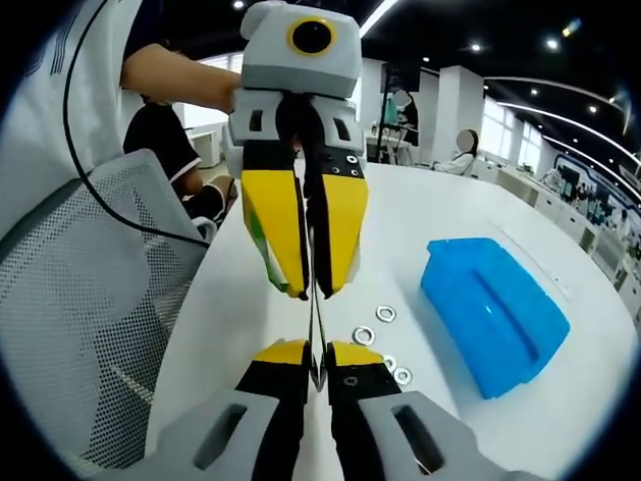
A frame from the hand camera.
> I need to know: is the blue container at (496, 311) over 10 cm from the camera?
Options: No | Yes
Yes
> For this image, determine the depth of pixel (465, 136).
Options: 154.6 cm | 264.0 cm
154.6 cm
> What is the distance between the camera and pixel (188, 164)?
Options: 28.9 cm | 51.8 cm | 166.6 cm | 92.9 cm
51.8 cm
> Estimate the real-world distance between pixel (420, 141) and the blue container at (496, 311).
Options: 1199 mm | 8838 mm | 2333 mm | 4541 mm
4541 mm
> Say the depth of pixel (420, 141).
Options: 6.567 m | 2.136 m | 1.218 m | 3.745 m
3.745 m
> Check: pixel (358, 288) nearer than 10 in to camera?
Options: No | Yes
Yes
